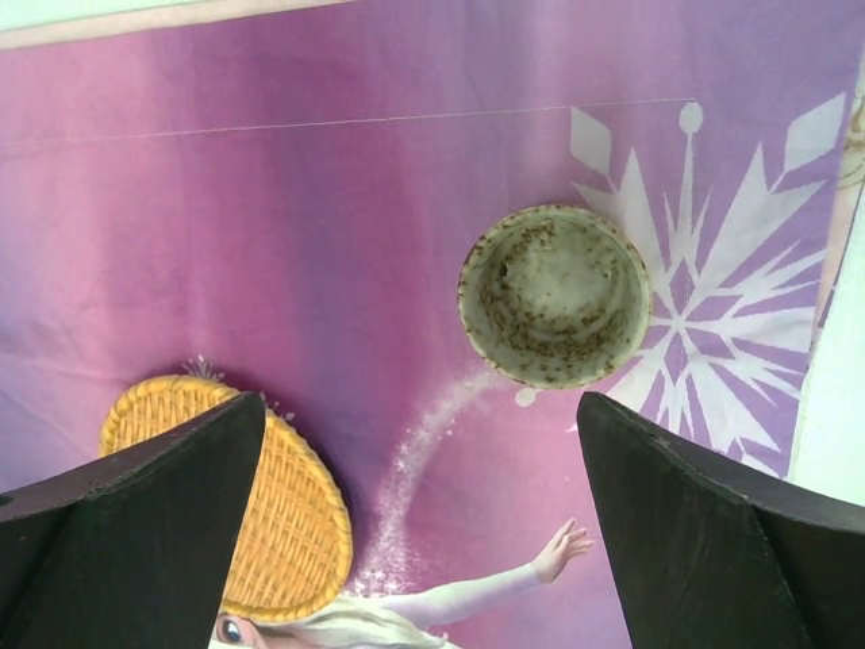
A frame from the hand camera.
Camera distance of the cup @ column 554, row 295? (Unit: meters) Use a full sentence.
The camera sees the cup @ column 554, row 295 at a depth of 0.230 meters.
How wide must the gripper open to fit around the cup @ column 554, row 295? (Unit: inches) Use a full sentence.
The estimated width of the cup @ column 554, row 295 is 2.8 inches.
